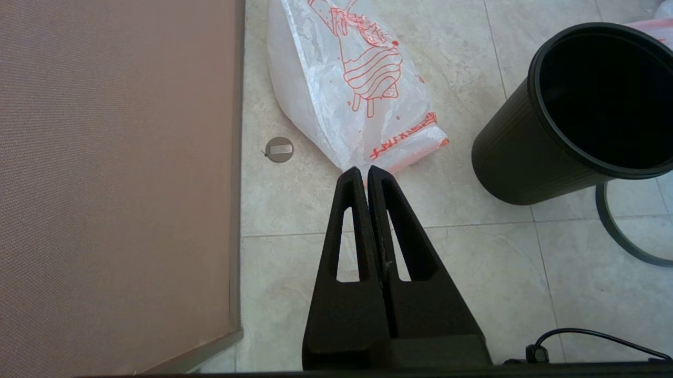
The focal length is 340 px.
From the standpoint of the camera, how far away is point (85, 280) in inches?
11.03

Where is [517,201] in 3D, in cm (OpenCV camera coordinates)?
(37.1, 1.4, 69.7)

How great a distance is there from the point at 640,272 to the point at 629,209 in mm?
134

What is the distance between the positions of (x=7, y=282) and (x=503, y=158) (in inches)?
25.75

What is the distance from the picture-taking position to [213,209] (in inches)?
21.19

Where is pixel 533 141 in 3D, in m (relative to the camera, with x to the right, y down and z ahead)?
(0.293, -0.079, 0.505)

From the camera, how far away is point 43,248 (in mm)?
244

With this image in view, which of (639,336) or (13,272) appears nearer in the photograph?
(13,272)

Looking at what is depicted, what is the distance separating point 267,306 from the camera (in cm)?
62.3

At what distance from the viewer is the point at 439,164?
74.6 cm

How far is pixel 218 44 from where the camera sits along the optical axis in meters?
0.632

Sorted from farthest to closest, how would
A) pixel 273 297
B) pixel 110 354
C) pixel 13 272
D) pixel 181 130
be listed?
pixel 273 297
pixel 181 130
pixel 110 354
pixel 13 272

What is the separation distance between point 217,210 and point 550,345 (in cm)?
66.8

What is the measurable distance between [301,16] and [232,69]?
0.587ft

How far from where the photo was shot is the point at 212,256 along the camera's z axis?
0.523 meters

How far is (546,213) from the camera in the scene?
720 mm

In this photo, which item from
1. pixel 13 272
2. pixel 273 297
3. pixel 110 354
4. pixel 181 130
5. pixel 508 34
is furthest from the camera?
pixel 508 34

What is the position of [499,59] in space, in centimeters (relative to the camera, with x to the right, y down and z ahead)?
(41.2, -34.2, 85.4)

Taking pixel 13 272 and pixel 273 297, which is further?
pixel 273 297

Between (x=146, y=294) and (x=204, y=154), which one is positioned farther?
(x=204, y=154)

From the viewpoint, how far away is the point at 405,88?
0.672 meters

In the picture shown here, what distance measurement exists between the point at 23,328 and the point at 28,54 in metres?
0.196

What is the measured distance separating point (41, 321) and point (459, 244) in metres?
0.644
